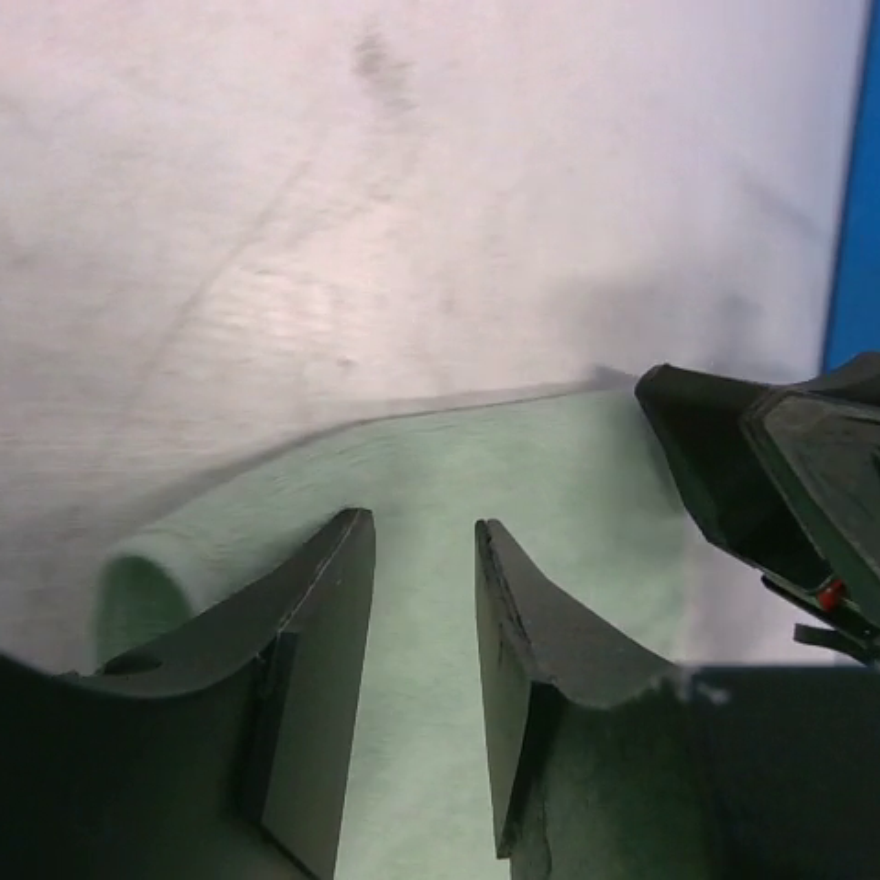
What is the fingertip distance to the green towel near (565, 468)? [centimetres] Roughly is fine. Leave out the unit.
10

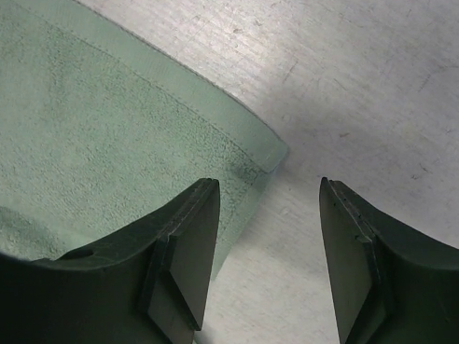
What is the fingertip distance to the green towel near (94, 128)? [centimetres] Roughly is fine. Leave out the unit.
10

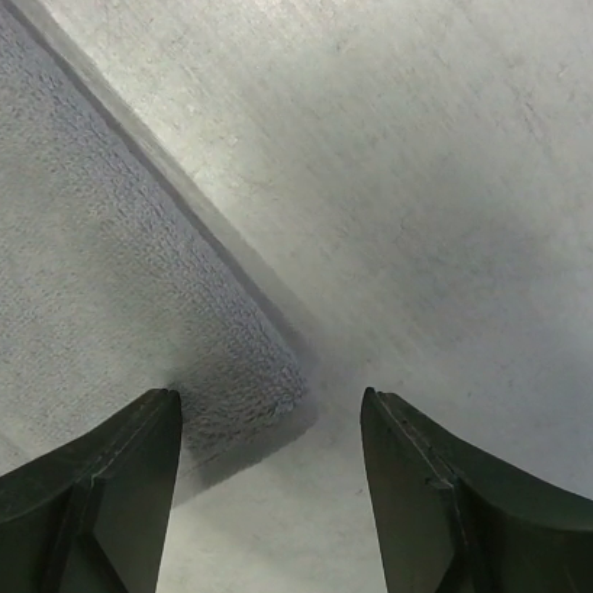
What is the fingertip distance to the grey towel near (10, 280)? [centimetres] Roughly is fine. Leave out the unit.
8

